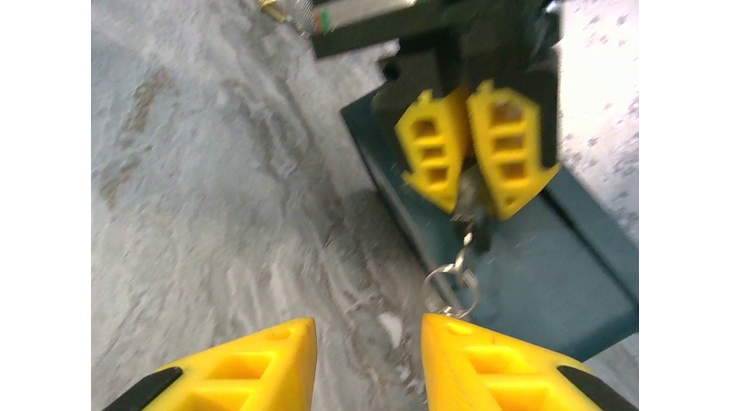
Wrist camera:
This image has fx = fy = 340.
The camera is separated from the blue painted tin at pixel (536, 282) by 14.2 cm.
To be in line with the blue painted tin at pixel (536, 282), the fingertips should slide 7.2 cm right.
